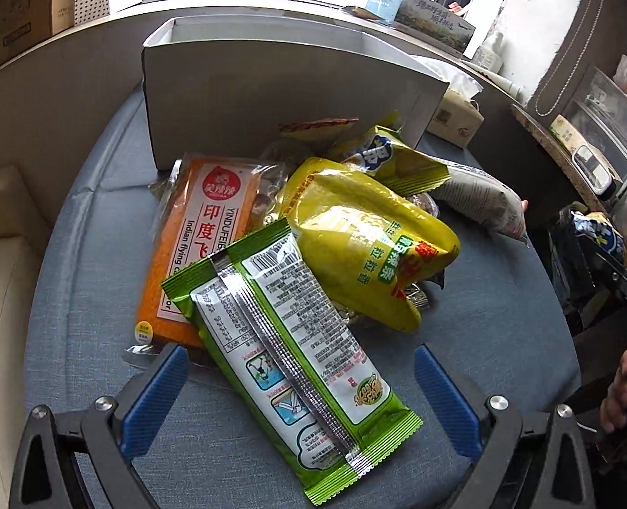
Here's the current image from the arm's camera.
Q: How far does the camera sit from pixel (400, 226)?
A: about 16.7 cm
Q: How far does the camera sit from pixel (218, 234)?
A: about 15.8 cm
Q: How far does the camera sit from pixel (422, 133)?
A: about 28.1 cm
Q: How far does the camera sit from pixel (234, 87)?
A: about 17.7 cm
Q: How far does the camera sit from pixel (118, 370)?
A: about 12.1 cm
